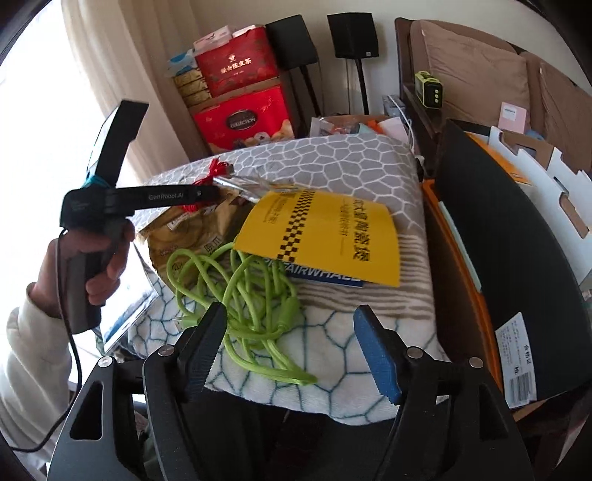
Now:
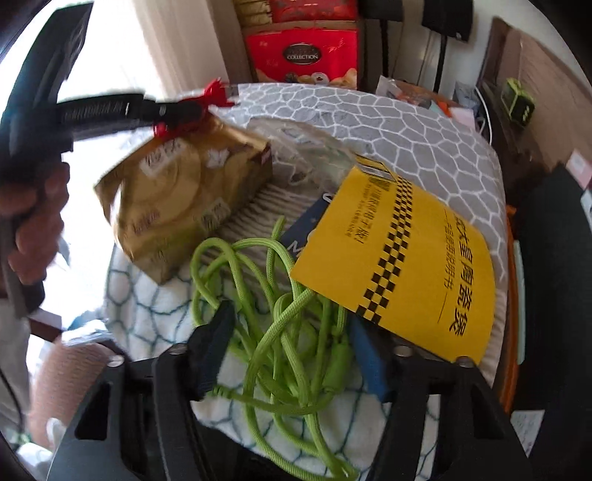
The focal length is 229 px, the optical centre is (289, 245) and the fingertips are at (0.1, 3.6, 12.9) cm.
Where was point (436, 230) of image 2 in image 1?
[332, 209]
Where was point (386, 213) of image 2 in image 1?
[290, 212]
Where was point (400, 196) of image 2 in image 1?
[303, 198]
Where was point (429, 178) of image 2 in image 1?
[337, 184]
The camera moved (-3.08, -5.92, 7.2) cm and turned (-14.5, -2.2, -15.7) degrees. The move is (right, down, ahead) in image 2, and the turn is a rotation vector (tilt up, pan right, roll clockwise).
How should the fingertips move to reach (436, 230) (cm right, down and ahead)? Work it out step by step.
In image 1: (332, 209)
Lens distortion: too large to triangulate
Estimated depth ≈ 11.8 cm
Right of the camera ≈ 8.9 cm
Down from the camera ≈ -0.9 cm
From the fingertips = (right, down, depth) - fingertips = (8.9, -0.9, 11.8) - (0.1, 3.6, 12.9) = (8.8, -4.5, -1.1) cm
Would the fingertips close on that exact spot? no
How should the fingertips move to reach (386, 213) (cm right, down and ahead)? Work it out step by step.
In image 1: (290, 212)
Lens distortion: too large to triangulate
Estimated depth ≈ 11.4 cm
Right of the camera ≈ 5.2 cm
Down from the camera ≈ -1.7 cm
From the fingertips = (right, down, depth) - fingertips = (5.2, -1.7, 11.4) - (0.1, 3.6, 12.9) = (5.1, -5.3, -1.5) cm
Would the fingertips close on that exact spot? no
